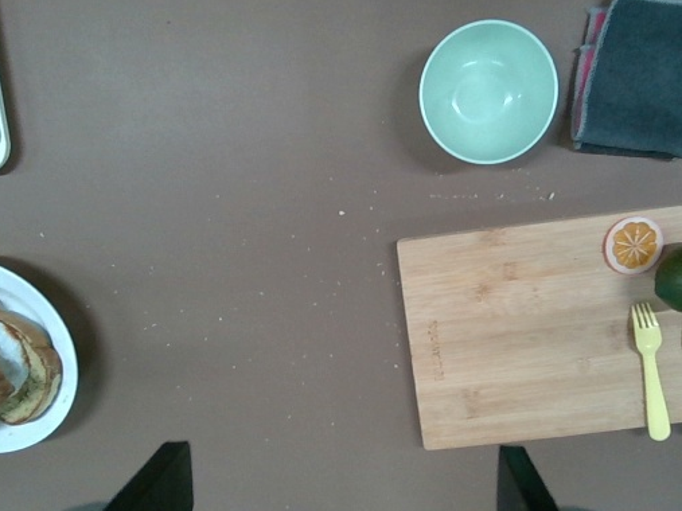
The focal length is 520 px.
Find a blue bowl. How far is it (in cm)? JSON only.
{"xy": [490, 77], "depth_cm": 48.3}
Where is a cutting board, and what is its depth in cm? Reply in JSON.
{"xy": [522, 340], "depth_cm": 54.1}
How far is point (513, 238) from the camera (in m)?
0.52
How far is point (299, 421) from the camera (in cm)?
58.8
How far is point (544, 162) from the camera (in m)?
0.51
